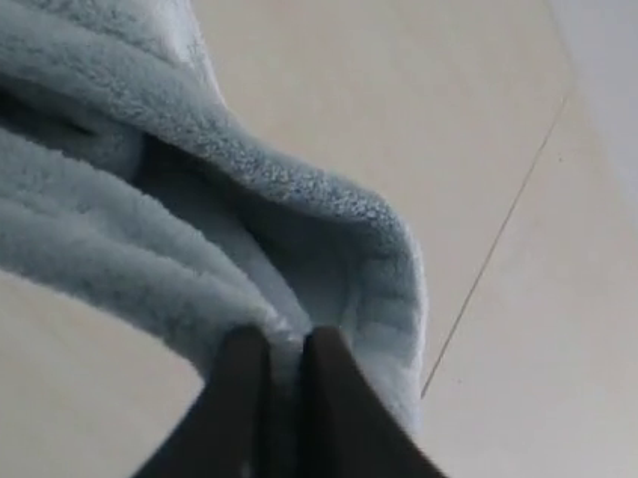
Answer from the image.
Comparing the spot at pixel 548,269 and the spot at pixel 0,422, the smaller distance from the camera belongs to the spot at pixel 0,422.
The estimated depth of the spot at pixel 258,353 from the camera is 10.6 centimeters.
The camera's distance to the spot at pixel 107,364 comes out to 36.3 centimeters.
